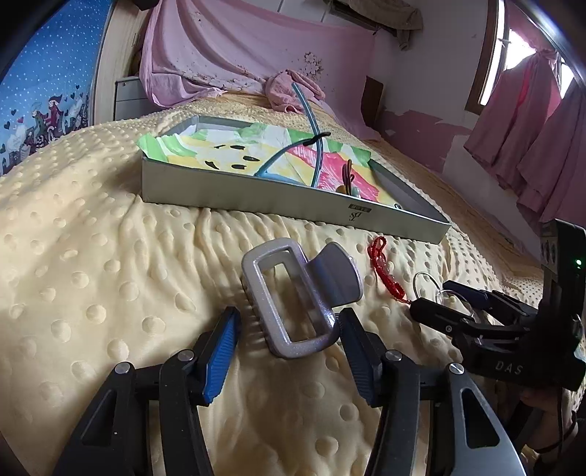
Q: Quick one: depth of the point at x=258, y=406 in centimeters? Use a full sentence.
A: The range from the camera to the point at x=258, y=406 is 8.5 cm.
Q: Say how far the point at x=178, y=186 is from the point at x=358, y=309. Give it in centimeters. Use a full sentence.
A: Measured in 3D, the distance from the point at x=178, y=186 to the point at x=358, y=309 is 15.1 cm.
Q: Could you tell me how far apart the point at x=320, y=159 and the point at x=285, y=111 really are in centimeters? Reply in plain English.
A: Straight-line distance, the point at x=320, y=159 to the point at x=285, y=111: 95.2 cm.
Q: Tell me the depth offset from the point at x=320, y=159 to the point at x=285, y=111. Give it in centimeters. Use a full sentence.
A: Along the viewing axis, the point at x=285, y=111 lies beyond the point at x=320, y=159 by 73.7 cm.
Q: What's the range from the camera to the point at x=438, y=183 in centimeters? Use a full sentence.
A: The distance from the camera to the point at x=438, y=183 is 92.1 cm.
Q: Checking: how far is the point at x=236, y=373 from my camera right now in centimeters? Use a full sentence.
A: From the lens, the point at x=236, y=373 is about 9.2 cm away.
